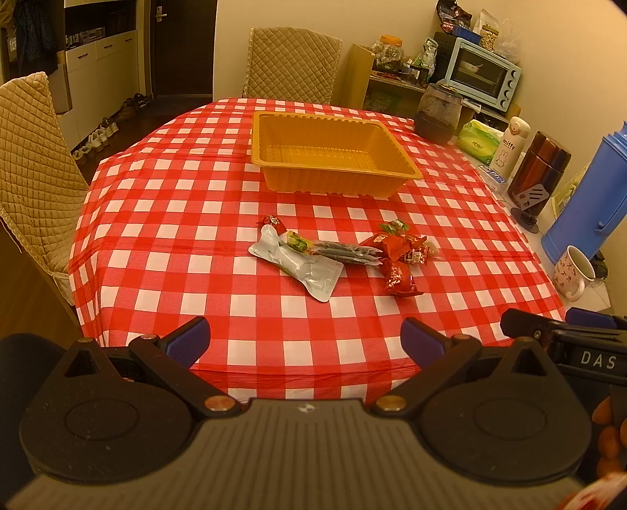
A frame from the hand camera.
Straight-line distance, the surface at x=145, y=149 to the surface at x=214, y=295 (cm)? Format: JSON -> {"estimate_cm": 38.3}
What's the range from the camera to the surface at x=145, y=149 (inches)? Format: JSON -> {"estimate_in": 19.7}
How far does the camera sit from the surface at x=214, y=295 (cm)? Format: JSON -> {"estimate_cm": 31.1}
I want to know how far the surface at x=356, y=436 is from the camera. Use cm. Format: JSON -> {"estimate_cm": 4.9}
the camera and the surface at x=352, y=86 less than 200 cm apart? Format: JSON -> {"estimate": true}
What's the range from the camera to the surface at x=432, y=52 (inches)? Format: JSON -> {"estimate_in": 45.8}
